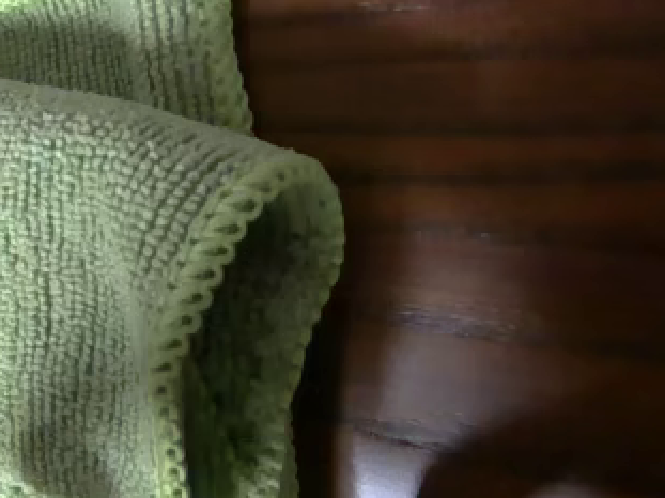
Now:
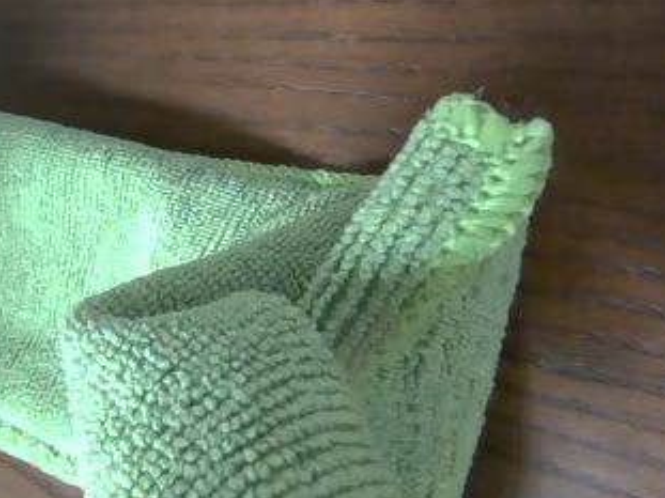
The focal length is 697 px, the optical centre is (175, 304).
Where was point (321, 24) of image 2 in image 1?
out of view
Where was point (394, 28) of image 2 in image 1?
out of view
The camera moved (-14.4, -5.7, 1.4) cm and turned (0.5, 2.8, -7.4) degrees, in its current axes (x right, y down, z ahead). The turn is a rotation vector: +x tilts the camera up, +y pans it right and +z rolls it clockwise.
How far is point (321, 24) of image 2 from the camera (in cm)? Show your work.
Same point in image 1: out of view, so can't triangulate
Estimated depth: about 15.3 cm
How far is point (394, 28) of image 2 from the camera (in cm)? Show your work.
Same point in image 1: out of view, so can't triangulate
Estimated depth: about 14.5 cm
